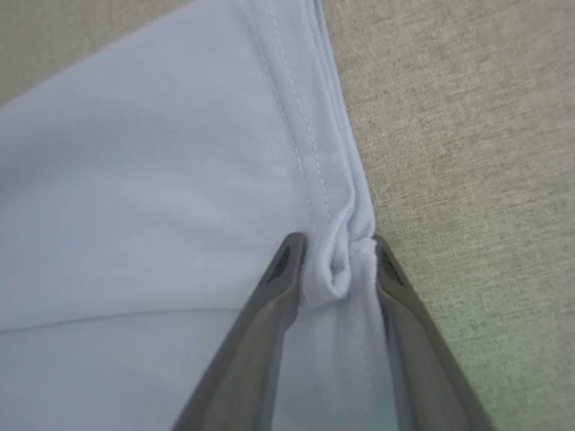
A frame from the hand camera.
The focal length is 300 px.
the spot at (82, 182) depth estimate	0.141 meters
lens-to-spot at (416, 224) distance	0.090 meters
depth to the spot at (69, 53)	0.144 meters
the spot at (266, 352) camera depth	0.070 meters
camera range to the spot at (259, 200)	0.110 meters
